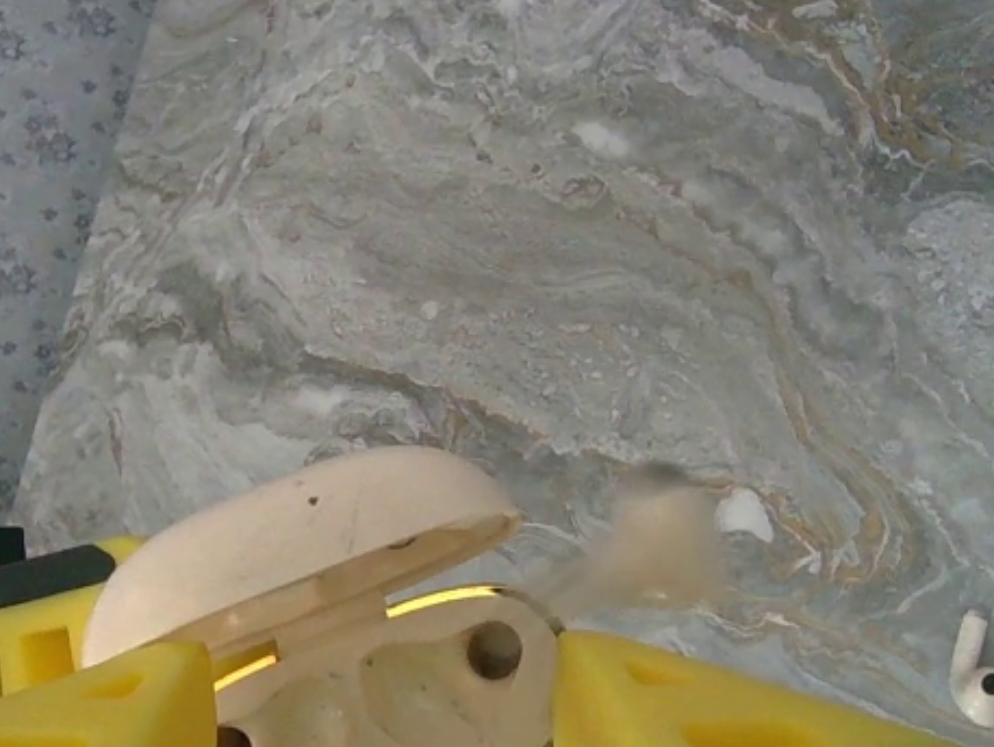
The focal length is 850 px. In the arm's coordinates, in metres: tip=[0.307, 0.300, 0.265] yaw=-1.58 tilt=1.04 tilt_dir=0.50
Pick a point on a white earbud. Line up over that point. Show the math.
White earbud: at (986, 693)
Going straight down, the gripper lands at: (878, 695)
Offset right in the picture: about 0.028 m
Offset up in the picture: about 0.000 m
Picture right, in the arm's axes = (cos(yaw), sin(yaw)) = (cos(-1.58), sin(-1.58)) = (-0.009, -1.000)
Picture up, in the arm's axes = (-sin(yaw), cos(yaw)) = (1.000, -0.009)
Move = offset right * picture right + offset up * picture up = 0.028 * (-0.009, -1.000) + 0.000 * (1.000, -0.009) = (0.000, -0.028) m
Target = tip + move = (0.307, 0.300) + (0.000, -0.028) = (0.307, 0.272) m
Distance to move = sqrt(0.000^2 + (-0.028)^2) = 0.028 m
Lined up already (within 0.02 m)? 0.028 >= 0.02, so no
